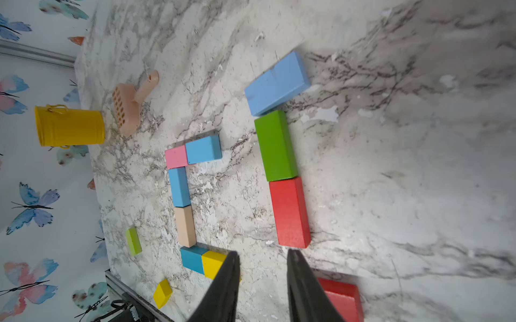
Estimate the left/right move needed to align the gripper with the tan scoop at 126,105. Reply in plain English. 261mm left to line up with the tan scoop at 126,105.
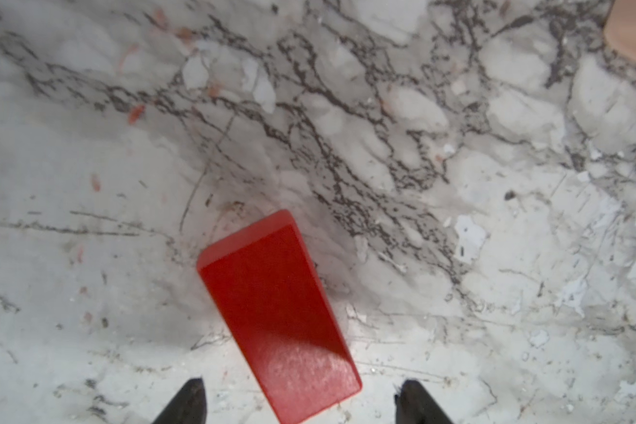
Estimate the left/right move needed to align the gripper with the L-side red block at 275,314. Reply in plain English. 7mm left to line up with the L-side red block at 275,314.
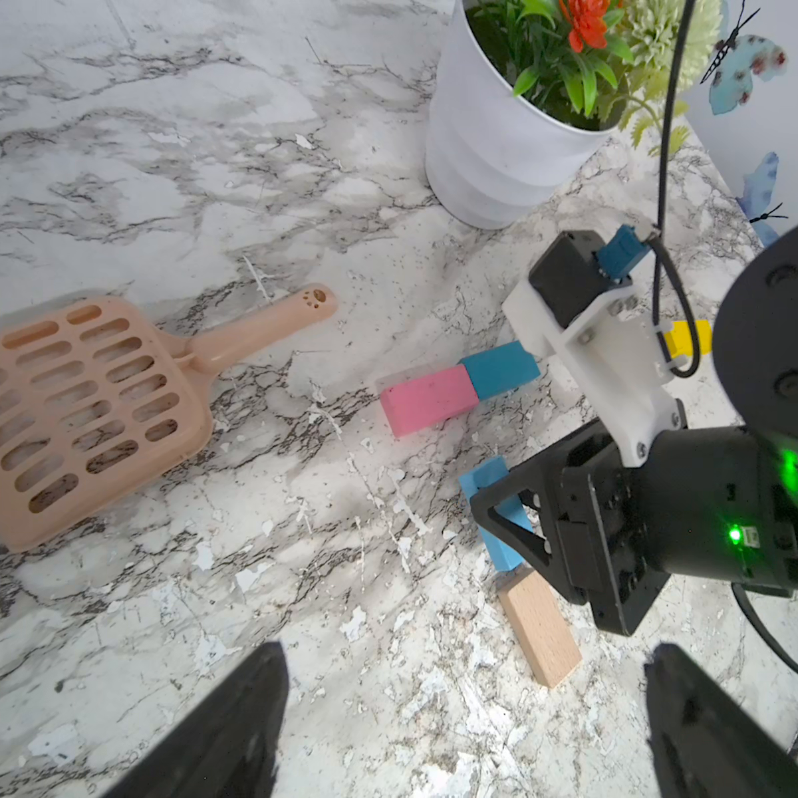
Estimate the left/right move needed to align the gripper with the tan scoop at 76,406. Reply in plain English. 179mm left to line up with the tan scoop at 76,406.
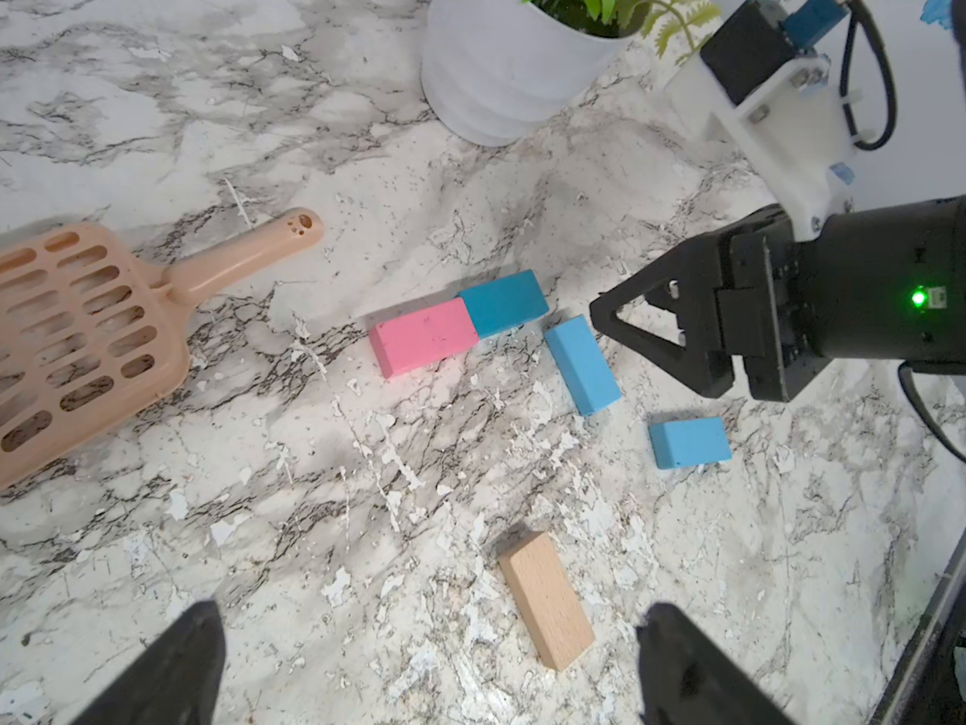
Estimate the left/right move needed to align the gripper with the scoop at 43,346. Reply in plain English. 165mm left to line up with the scoop at 43,346.
